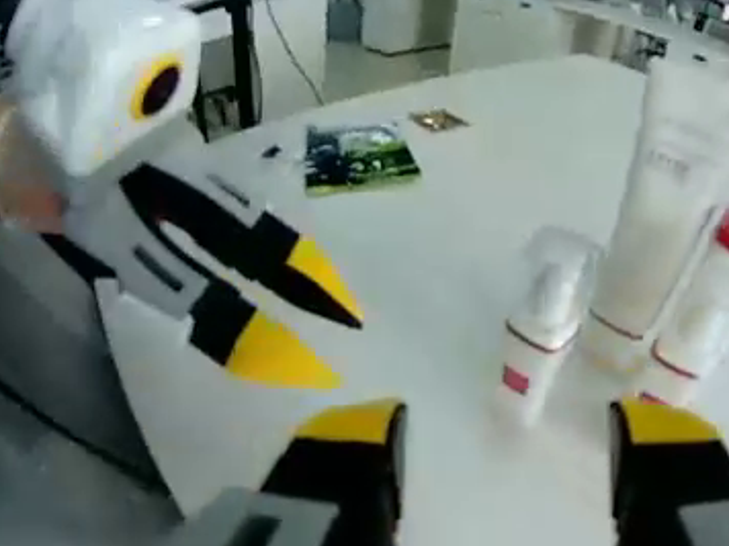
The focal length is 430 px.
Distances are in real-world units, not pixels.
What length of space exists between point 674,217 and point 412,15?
3.803 metres

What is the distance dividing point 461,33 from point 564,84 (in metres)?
2.391

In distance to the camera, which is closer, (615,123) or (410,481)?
(410,481)

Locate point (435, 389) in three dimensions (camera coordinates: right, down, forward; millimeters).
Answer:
(39, 70, 250)

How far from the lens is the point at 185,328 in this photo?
0.521 feet

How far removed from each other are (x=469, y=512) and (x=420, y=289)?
16.6 centimetres

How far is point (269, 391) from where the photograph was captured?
0.256m

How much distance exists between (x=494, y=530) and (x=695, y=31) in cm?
346.3

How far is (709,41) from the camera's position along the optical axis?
1.706 m

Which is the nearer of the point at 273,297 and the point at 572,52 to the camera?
the point at 273,297

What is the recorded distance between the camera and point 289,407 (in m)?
0.247

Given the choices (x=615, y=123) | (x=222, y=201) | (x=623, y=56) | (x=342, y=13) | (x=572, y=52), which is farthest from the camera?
(x=342, y=13)

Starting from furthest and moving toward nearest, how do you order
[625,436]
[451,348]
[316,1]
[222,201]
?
[316,1] → [451,348] → [222,201] → [625,436]

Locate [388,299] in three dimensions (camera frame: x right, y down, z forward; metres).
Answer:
(0.017, 0.019, 0.309)

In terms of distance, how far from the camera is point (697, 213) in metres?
0.155

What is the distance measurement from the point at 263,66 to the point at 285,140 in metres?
1.615

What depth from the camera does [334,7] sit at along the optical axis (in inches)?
145.93

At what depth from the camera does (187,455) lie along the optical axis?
223mm

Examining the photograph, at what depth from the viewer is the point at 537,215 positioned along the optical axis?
0.373 metres

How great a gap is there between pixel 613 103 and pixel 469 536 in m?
0.731

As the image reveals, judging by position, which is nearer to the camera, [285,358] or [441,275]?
[285,358]

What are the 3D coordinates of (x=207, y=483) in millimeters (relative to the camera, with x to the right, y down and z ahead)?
(-96, 117, 211)

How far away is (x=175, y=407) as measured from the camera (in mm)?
247
